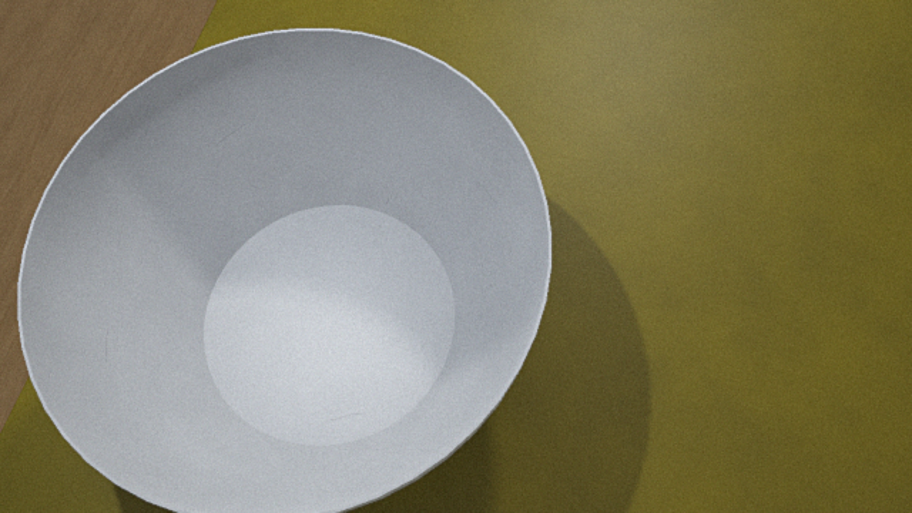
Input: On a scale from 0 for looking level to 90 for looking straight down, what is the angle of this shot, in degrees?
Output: Roughly 66°.
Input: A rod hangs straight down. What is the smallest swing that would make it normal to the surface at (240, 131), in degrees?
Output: Roughly 65°.
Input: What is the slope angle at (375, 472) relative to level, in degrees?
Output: Roughly 60°.
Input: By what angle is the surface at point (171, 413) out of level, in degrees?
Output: Roughly 58°.
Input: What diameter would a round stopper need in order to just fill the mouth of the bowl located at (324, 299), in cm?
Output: Roughly 25.4 cm.
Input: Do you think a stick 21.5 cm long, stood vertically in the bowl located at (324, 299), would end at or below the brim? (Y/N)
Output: N.
